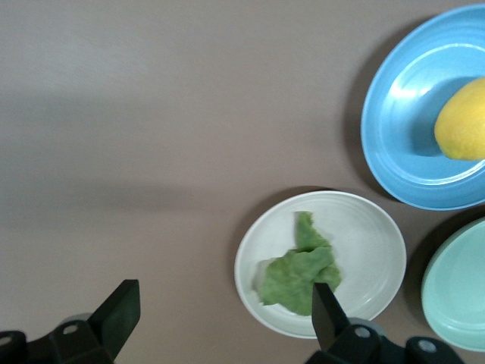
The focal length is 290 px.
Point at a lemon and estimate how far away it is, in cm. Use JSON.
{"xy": [460, 121], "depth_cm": 25.1}
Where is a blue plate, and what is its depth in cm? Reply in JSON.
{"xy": [440, 56], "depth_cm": 28.4}
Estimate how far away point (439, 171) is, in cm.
32.1
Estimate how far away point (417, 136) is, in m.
0.308
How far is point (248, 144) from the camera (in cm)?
31.9
